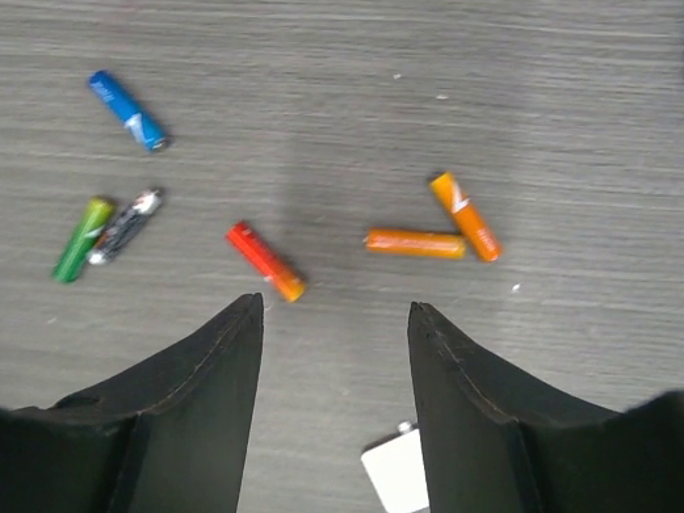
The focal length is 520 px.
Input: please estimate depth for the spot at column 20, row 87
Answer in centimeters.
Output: approx. 23.7 cm
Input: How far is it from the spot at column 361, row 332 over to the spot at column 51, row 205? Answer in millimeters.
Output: approx. 158 mm
